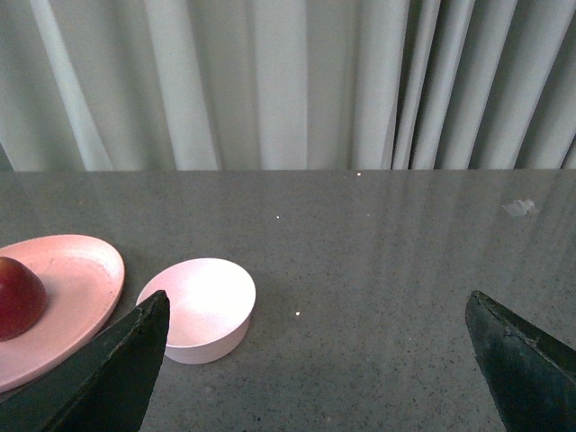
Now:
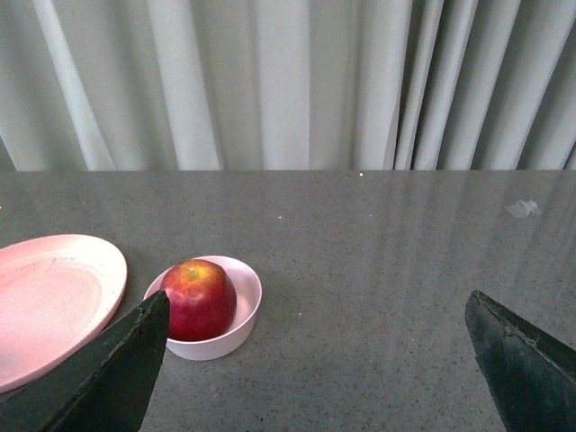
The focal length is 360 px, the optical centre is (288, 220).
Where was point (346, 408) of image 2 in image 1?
[344, 407]
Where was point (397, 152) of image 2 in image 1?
[395, 151]
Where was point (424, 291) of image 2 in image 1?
[421, 290]
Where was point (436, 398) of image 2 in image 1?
[433, 397]
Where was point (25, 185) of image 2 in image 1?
[23, 186]
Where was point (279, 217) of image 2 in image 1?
[277, 217]
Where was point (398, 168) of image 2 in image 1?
[395, 168]
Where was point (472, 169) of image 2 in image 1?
[470, 168]
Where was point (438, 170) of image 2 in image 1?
[436, 169]
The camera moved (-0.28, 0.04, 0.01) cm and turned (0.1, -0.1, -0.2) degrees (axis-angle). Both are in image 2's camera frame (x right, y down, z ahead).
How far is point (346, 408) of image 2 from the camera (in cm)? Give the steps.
Match in image 1: (344, 407)
Lens distortion: small
Without the rotation = (344, 407) rotated by (-0.1, 0.1, 0.2) degrees = (344, 408)
Parallax in x = 344 - 346 = -2 px, too small to triangulate
Depth by eye ~ 31.3 cm
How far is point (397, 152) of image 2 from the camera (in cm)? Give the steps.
Match in image 1: (395, 151)
Lens distortion: small
Without the rotation = (395, 151) rotated by (-0.1, 0.1, 0.2) degrees = (396, 152)
Parallax in x = 396 - 397 = -1 px, too small to triangulate
Depth by eye ~ 68.7 cm
